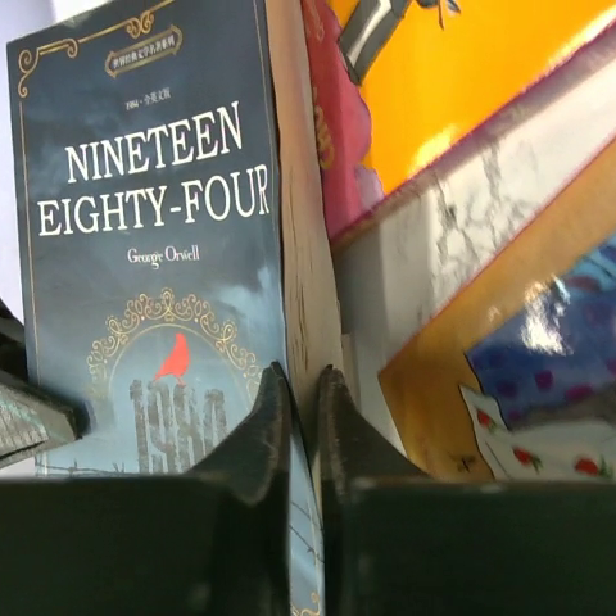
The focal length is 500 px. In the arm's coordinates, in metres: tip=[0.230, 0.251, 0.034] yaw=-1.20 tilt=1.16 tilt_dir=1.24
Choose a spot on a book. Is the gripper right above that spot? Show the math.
Book: pixel (167, 193)
Where the gripper would land: (374, 366)
Offset right in the image ≈ -0.050 m
Offset up in the image ≈ 0.055 m
Image right, in the arm's axes = (cos(yaw), sin(yaw)) = (cos(-1.20), sin(-1.20)) = (0.362, -0.932)
Image up, in the arm's axes = (-sin(yaw), cos(yaw)) = (0.932, 0.362)
Move = offset right * image right + offset up * image up = -0.050 * (0.362, -0.932) + 0.055 * (0.932, 0.362) = (0.033, 0.067) m
Goal = tip + move = (0.230, 0.251) + (0.033, 0.067) = (0.263, 0.318) m
Length of the move = sqrt(0.033^2 + 0.067^2) = 0.075 m
Lined up (within 0.02 m)? 0.075 >= 0.02, so no
